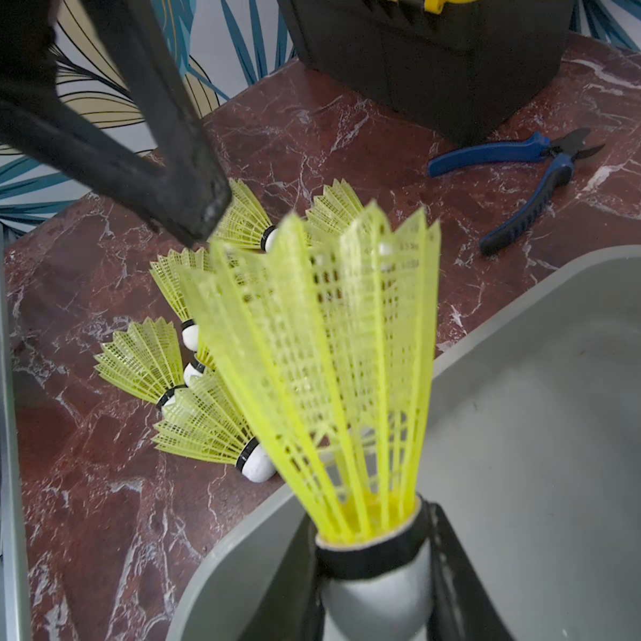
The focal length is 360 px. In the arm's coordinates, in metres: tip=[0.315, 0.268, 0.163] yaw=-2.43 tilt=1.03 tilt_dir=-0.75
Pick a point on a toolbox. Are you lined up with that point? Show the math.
Toolbox: at (457, 61)
Where the gripper would land if lowered vertically: (374, 521)
Error right in the picture ≈ 0.059 m
Error up in the picture ≈ 0.315 m
Picture right, in the arm's axes = (cos(yaw), sin(yaw)) = (cos(-2.43), sin(-2.43)) = (-0.757, -0.653)
Picture up, in the arm's axes = (-sin(yaw), cos(yaw)) = (0.653, -0.757)
Move = error right × picture right + error up × picture up = 0.059 × (-0.757, -0.653) + 0.315 × (0.653, -0.757) = (0.161, -0.277) m
New position = tip + move = (0.315, 0.268) + (0.161, -0.277) = (0.476, -0.009) m
Length of the move = √(0.161² + (-0.277)²) = 0.320 m
Lined up (within 0.02 m)? 0.320 ≥ 0.02, so no
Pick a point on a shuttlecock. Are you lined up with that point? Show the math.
Shuttlecock: at (140, 359)
Where the gripper would land if lowered vertically: (374, 521)
Error right in the picture ≈ -0.204 m
Error up in the picture ≈ 0.113 m
Picture right, in the arm's axes = (cos(yaw), sin(yaw)) = (cos(-2.43), sin(-2.43)) = (-0.757, -0.653)
Picture up, in the arm's axes = (-sin(yaw), cos(yaw)) = (0.653, -0.757)
Move = error right × picture right + error up × picture up = -0.204 × (-0.757, -0.653) + 0.113 × (0.653, -0.757) = (0.228, 0.048) m
New position = tip + move = (0.315, 0.268) + (0.228, 0.048) = (0.543, 0.316) m
Length of the move = √(0.228² + 0.048²) = 0.233 m
Lined up (within 0.02 m)? 0.233 ≥ 0.02, so no
